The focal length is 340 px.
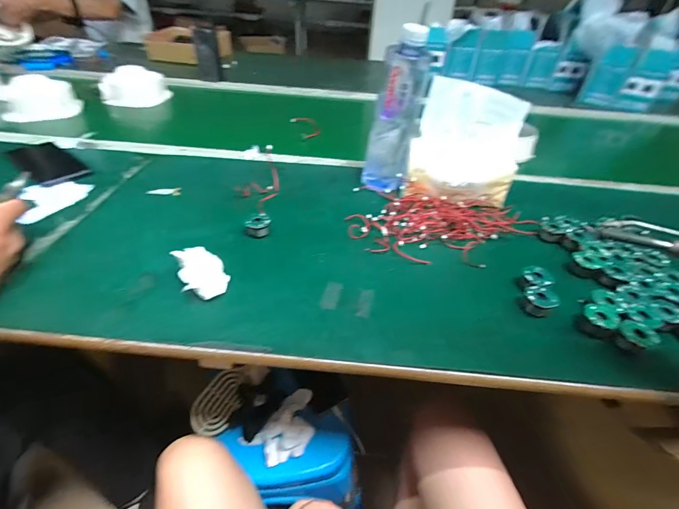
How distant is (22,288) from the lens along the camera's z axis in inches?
14.05

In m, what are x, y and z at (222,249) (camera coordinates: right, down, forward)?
(-0.148, -0.007, 0.426)

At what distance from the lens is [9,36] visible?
1187 millimetres

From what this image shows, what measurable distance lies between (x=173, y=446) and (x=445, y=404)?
0.454 meters

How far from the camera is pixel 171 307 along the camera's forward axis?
35.4 centimetres

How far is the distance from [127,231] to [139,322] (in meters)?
0.171

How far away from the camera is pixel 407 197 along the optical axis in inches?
20.10

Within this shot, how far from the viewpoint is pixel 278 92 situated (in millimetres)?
993

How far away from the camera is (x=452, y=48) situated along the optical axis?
1074 millimetres

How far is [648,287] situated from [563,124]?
3.653 feet

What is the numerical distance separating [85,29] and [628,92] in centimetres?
210.7

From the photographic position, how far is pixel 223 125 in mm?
1058

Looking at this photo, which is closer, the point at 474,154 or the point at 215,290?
the point at 215,290

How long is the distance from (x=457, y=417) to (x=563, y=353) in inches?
11.31

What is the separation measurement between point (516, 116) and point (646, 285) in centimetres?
27.9

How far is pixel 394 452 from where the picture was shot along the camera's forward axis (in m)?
0.695

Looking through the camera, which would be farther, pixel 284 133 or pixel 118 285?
pixel 284 133

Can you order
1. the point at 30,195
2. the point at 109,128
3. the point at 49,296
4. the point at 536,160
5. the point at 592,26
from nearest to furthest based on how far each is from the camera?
the point at 49,296, the point at 30,195, the point at 109,128, the point at 592,26, the point at 536,160

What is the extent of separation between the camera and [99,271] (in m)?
0.388

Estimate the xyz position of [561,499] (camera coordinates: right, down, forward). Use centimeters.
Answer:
(59.3, 65.6, 90.1)

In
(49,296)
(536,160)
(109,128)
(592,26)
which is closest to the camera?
(49,296)

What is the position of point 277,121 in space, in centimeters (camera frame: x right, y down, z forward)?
(-19.4, -41.7, 105.5)

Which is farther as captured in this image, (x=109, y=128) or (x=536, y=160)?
(x=536, y=160)
